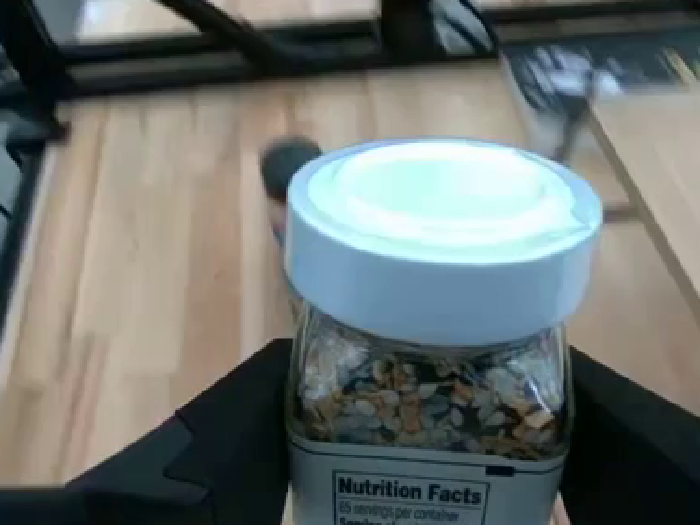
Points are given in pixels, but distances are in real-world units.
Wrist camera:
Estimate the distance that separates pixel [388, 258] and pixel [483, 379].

Best guess: 2.2 cm.

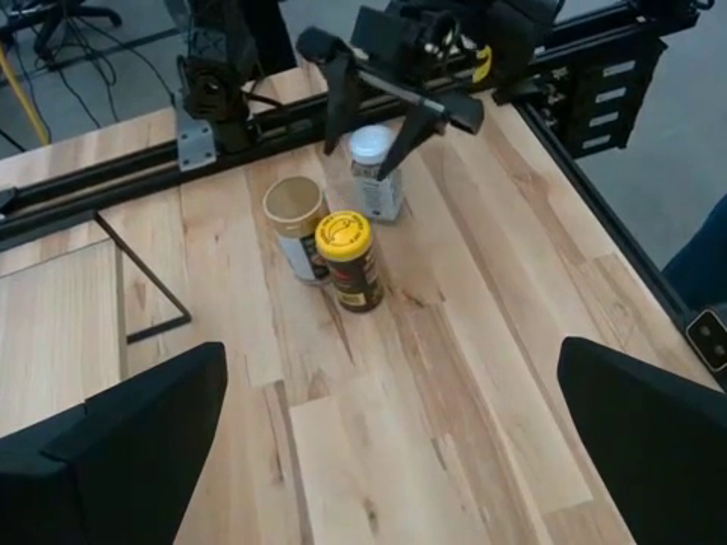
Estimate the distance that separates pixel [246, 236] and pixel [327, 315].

Best guess: 15.9 cm.

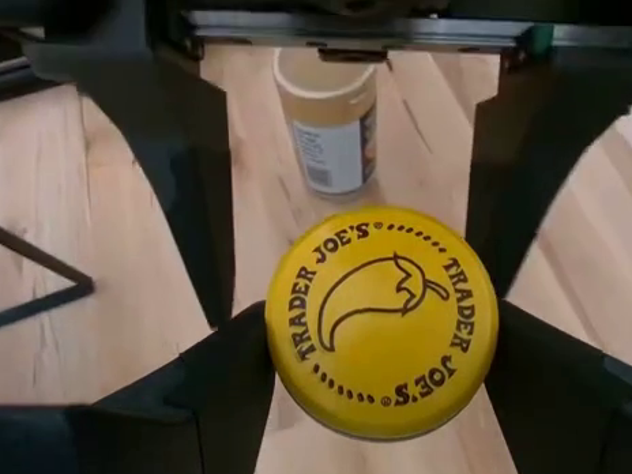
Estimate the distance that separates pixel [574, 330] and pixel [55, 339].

Best guess: 35.1 cm.

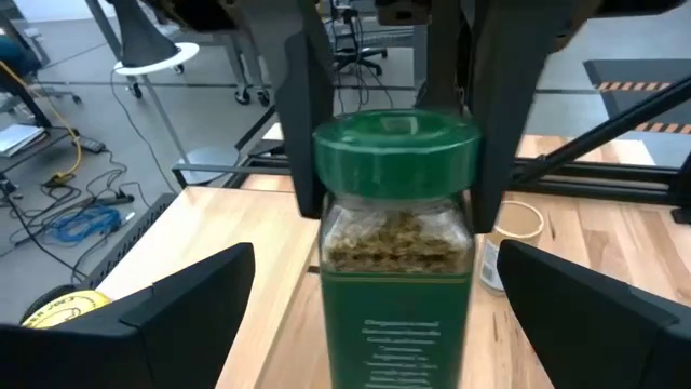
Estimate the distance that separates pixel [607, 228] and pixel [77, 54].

Best guess: 519.2 cm.

